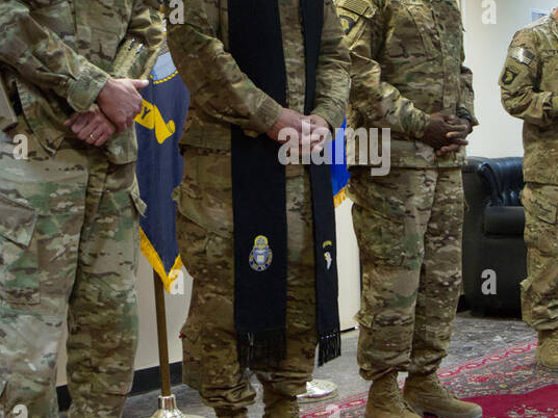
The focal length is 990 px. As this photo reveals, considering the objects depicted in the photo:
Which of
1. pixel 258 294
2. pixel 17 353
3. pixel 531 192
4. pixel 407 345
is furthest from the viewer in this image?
pixel 531 192

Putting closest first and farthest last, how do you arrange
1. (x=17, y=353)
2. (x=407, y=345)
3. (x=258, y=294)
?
(x=17, y=353) → (x=258, y=294) → (x=407, y=345)

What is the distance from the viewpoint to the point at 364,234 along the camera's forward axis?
3.05 meters

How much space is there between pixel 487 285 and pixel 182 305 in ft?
6.56

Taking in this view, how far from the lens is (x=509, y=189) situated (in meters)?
5.91

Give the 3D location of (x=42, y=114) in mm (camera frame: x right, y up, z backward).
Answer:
(-508, 203, -2155)

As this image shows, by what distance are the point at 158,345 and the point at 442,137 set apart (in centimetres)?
145

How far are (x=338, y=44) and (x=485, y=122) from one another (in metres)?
4.03

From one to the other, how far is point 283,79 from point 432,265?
2.97 ft

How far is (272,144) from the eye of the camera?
2554mm

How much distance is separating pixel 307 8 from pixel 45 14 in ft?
2.50

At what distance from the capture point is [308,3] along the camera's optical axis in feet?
8.77

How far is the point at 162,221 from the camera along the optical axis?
11.6 feet

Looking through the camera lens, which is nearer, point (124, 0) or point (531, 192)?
point (124, 0)

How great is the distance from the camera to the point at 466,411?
3262mm

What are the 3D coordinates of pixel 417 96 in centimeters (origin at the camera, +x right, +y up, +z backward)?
(44, 36, -309)

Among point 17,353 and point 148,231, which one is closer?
point 17,353

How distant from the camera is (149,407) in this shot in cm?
400

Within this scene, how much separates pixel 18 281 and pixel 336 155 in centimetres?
233

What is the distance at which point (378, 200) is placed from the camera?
3003 mm

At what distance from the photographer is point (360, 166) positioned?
3055 millimetres

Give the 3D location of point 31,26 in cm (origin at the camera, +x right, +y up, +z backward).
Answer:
(-52, 38, -210)

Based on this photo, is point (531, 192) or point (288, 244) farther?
point (531, 192)
